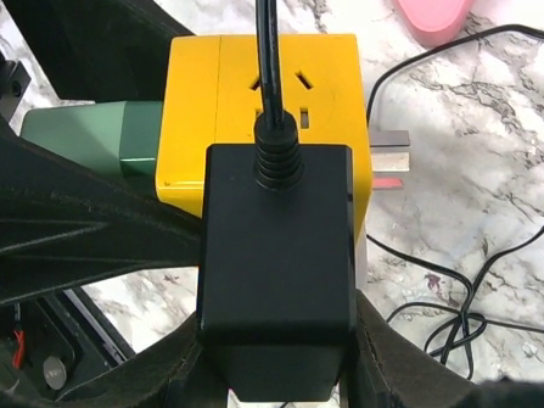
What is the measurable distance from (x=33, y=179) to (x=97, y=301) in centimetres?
33.0

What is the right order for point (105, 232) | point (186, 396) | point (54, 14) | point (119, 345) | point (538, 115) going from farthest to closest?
point (119, 345), point (538, 115), point (54, 14), point (105, 232), point (186, 396)

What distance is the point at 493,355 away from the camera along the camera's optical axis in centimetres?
24.8

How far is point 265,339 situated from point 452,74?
0.223 meters

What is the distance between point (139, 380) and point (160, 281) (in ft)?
1.004

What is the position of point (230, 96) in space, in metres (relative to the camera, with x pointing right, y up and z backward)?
(-0.012, 0.030, -0.140)

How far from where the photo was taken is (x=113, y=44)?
0.168 m

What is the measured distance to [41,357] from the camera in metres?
0.447

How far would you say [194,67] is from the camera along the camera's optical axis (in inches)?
5.75

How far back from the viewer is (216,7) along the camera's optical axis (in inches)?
13.62

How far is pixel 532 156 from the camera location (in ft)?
0.785

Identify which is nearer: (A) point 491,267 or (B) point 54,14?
(B) point 54,14

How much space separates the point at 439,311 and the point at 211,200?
20.7 cm

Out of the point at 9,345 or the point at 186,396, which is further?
the point at 9,345

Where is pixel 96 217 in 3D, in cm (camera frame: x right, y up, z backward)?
(-4.5, -0.4, -12.6)

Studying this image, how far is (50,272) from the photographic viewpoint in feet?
0.487

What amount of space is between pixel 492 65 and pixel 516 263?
0.351 ft

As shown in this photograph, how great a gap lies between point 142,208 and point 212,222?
38 mm

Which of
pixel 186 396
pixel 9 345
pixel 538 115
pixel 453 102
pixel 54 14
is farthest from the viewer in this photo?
pixel 9 345

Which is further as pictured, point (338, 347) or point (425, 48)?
point (425, 48)

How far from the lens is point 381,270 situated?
28.3 centimetres

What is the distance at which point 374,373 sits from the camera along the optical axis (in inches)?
3.13

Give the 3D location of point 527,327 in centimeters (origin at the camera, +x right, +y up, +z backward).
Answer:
(13.6, -6.5, -23.8)
